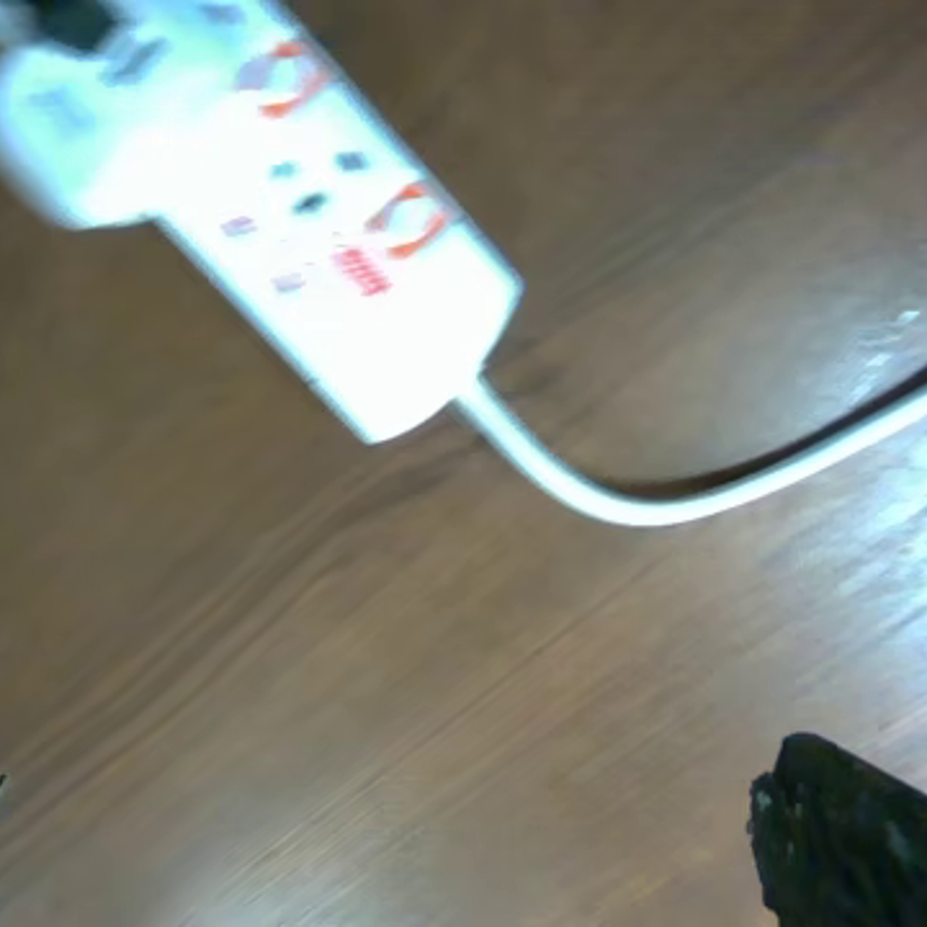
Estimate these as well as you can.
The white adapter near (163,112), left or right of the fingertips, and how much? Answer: 5.7 centimeters to the left
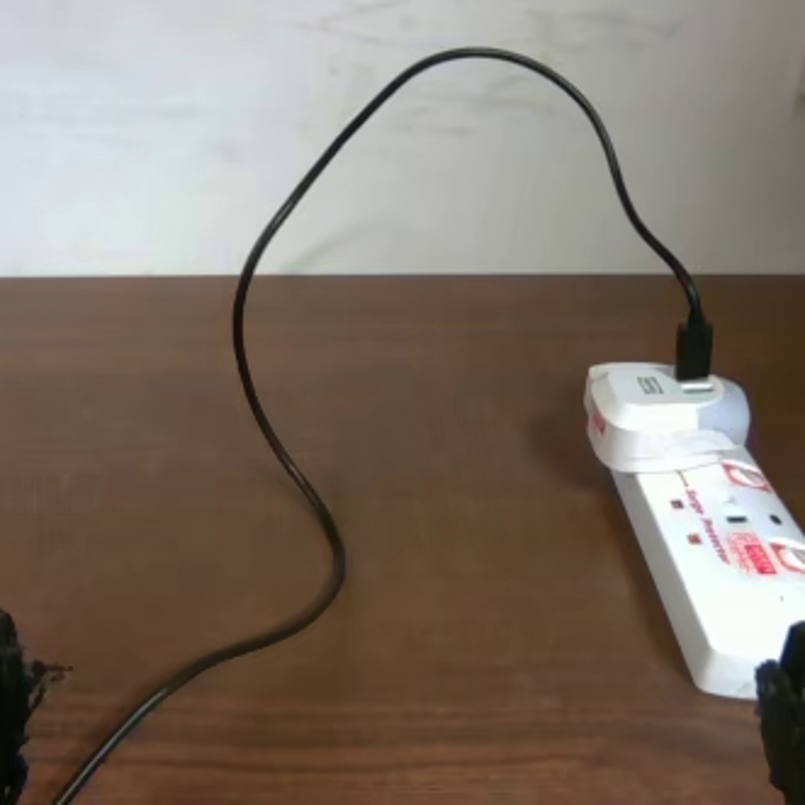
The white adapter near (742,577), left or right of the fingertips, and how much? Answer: 12.8 centimeters to the right
